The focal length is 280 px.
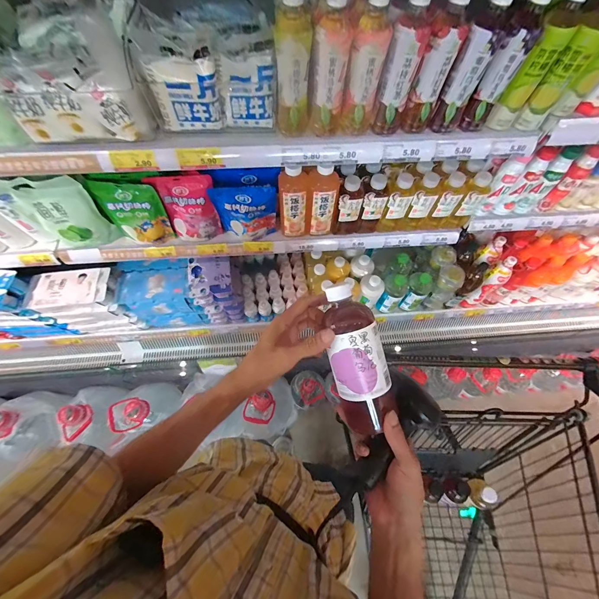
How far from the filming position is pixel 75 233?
734 millimetres

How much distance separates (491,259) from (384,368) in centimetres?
91.9

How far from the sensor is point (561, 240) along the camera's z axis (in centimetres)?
104.1

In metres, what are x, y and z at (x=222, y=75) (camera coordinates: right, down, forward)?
(-0.138, -0.401, 0.509)

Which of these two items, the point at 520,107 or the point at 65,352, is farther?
the point at 65,352

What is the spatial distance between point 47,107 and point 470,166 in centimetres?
92.2

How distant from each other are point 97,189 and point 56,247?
0.243 m

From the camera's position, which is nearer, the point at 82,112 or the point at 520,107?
the point at 82,112

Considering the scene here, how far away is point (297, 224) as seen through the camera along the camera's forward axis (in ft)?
2.646

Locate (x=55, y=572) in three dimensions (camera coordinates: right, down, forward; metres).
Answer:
(-0.175, 0.196, 0.204)

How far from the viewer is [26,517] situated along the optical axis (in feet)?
0.802

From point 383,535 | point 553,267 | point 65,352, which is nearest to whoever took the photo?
point 383,535

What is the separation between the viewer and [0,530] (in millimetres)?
229

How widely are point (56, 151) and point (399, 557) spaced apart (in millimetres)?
835

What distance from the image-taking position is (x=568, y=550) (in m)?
0.623

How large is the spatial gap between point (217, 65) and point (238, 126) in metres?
0.095

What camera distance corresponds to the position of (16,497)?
0.254 meters

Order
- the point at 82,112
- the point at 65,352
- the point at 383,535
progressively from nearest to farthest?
the point at 383,535 < the point at 82,112 < the point at 65,352

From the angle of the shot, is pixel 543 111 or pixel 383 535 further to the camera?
pixel 543 111

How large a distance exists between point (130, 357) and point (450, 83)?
1.301 metres

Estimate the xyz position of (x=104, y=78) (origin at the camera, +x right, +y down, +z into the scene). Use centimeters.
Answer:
(-31.8, -36.1, 46.3)

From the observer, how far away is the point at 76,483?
0.294 m

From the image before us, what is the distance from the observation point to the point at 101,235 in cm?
78.7
